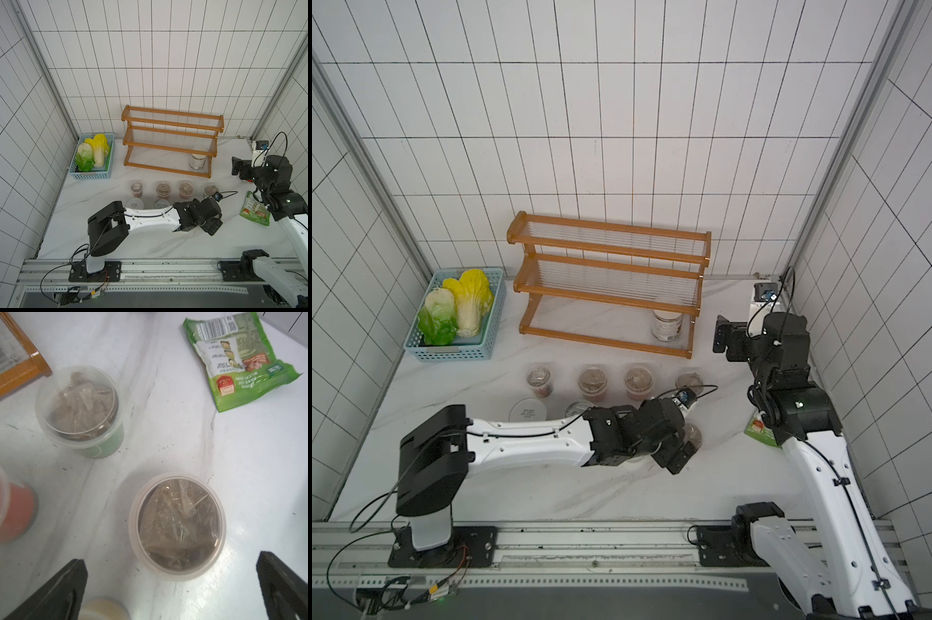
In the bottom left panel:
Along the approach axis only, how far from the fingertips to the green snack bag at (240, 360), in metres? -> around 0.203 m
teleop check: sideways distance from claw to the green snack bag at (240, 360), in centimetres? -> right: 10.8 cm
